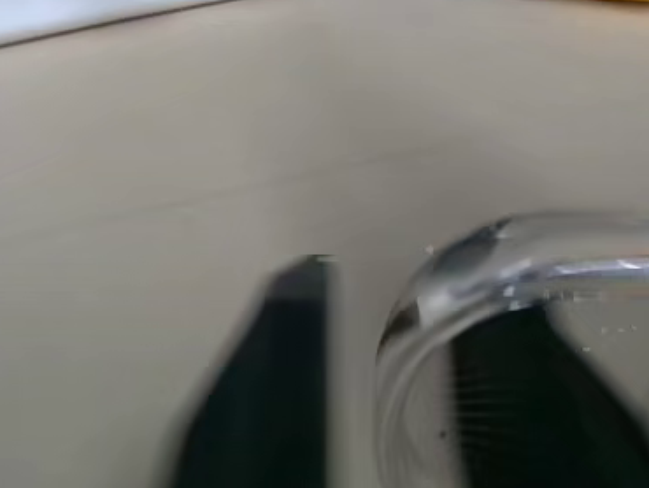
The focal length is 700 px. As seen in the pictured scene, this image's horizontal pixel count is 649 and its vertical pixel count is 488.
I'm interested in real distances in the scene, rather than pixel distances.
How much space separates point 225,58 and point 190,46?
0.029 m

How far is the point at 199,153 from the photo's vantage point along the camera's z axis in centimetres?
26.7

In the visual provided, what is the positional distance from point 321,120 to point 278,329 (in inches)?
8.70

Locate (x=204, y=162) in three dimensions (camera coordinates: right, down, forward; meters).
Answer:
(-0.045, -0.031, 0.262)

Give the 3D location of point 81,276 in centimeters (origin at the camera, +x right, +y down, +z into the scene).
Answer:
(-7.3, 1.0, 20.9)

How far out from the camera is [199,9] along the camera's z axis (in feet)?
1.336

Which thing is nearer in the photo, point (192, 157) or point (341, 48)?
point (192, 157)

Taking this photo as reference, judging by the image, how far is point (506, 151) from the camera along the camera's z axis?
259mm

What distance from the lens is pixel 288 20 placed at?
0.391 metres

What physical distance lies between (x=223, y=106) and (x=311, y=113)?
3.9cm

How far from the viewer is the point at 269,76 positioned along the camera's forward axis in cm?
32.6

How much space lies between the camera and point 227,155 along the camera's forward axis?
10.44 inches

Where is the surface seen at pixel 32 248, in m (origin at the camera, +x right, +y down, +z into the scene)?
(-0.093, 0.001, 0.221)

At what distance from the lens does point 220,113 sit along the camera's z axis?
0.296 metres

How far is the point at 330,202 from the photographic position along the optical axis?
0.236 meters

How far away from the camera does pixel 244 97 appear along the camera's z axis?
0.307m

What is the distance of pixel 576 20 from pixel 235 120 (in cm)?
20.6

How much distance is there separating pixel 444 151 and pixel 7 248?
0.512 feet
